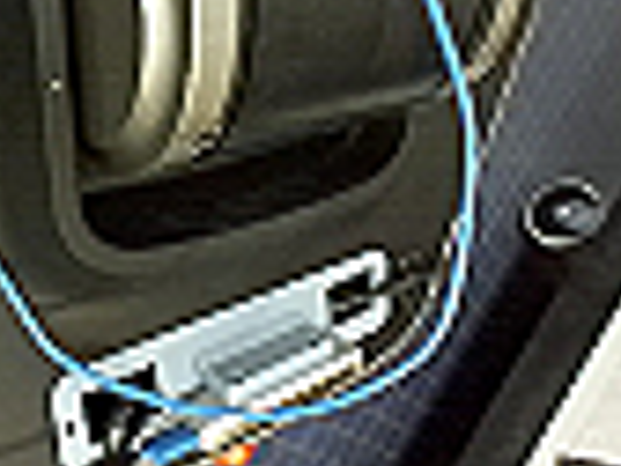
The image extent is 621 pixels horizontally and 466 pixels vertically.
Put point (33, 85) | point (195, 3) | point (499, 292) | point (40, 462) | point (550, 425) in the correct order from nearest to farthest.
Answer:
point (195, 3) → point (33, 85) → point (40, 462) → point (550, 425) → point (499, 292)

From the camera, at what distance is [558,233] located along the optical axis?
130.1cm

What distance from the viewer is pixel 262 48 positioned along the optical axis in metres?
0.20

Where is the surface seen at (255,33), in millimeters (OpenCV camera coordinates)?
(-17, -60, 199)

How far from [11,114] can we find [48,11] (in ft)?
0.13

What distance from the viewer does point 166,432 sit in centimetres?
30.6

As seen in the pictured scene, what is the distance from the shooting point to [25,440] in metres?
0.28

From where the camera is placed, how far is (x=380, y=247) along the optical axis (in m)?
0.42

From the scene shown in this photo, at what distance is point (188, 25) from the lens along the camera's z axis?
0.19 meters

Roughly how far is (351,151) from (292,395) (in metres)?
0.14

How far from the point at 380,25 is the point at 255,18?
0.190 ft

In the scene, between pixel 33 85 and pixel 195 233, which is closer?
pixel 33 85

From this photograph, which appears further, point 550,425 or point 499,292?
point 499,292

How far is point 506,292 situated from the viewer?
4.534 feet

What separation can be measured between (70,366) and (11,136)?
95mm

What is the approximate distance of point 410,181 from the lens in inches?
16.48

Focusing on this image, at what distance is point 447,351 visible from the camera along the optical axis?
4.233ft

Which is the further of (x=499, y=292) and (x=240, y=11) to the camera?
(x=499, y=292)

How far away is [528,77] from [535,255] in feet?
1.33

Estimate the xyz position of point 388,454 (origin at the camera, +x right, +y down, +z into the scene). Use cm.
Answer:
(13.9, 41.0, 126.0)

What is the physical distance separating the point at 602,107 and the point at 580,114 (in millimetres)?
86

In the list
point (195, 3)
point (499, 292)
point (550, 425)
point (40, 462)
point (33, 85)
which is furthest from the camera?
point (499, 292)

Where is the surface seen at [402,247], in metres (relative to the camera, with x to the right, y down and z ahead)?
(0.057, 0.009, 0.432)
